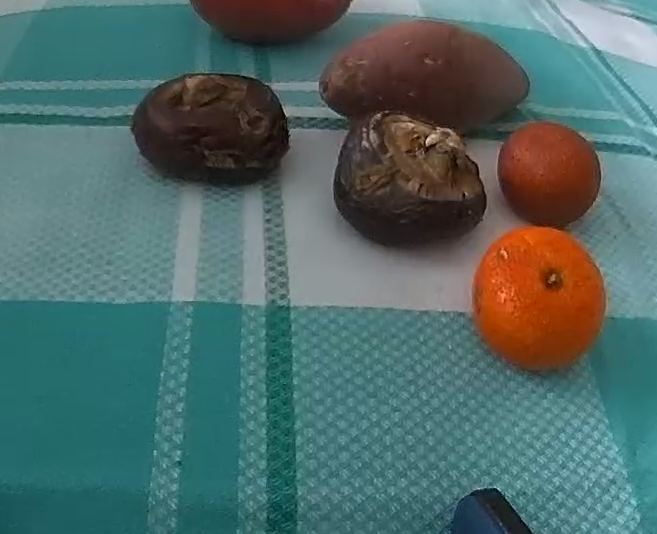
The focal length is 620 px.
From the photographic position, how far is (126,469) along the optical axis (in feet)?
0.363

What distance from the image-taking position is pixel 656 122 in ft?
0.806

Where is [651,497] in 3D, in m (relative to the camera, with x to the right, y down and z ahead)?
(0.077, 0.049, 0.121)

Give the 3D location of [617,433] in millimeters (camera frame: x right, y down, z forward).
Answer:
(70, 37, 132)

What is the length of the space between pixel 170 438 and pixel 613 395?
0.347 feet

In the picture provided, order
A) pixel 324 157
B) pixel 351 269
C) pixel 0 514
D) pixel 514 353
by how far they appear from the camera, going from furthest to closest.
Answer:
pixel 324 157, pixel 351 269, pixel 514 353, pixel 0 514

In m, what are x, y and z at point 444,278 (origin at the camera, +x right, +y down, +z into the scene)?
(0.030, 0.003, 0.159)

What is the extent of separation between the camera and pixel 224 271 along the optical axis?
15.0 cm

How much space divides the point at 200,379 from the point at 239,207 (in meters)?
0.056

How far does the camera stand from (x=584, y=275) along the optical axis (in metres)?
0.133

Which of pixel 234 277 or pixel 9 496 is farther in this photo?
pixel 234 277

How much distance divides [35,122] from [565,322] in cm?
17.0

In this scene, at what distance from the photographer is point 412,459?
4.80 inches

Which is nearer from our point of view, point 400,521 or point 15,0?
point 400,521

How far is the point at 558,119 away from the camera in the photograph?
0.741 feet

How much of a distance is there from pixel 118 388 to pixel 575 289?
102 mm

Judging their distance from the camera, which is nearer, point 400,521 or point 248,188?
point 400,521

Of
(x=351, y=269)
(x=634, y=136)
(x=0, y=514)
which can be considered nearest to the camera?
(x=0, y=514)

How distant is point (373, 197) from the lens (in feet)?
0.512

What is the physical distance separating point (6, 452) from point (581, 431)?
12.6 cm

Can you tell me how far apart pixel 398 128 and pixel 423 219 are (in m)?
0.026

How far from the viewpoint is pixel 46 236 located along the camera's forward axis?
151 mm

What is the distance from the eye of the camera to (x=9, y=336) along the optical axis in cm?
12.7
